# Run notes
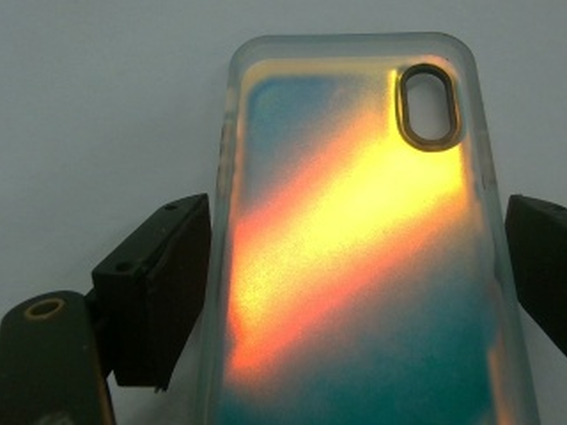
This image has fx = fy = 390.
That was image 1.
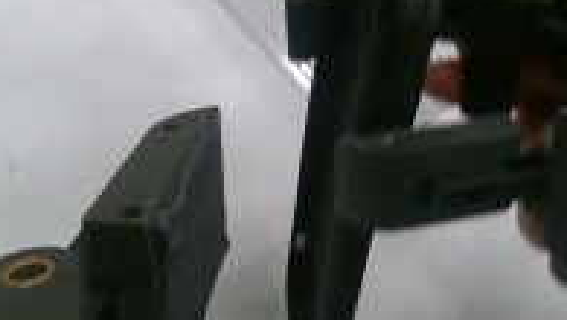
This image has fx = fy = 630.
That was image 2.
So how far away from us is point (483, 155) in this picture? 13.7 cm.
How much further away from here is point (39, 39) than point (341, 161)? 14.8 cm.
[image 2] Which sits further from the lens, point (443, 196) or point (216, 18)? Point (216, 18).
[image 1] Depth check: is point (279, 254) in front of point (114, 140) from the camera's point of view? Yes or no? Yes.
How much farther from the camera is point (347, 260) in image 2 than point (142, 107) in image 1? 3.6 cm.
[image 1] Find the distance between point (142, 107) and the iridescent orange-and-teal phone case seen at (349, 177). 7.5 cm.
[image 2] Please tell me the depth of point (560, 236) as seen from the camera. 10.1 cm.
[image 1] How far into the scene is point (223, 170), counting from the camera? 9.6 cm.
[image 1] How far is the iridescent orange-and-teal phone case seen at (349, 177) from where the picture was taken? 9.2 cm.
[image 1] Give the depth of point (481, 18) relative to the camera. 13.6 cm.
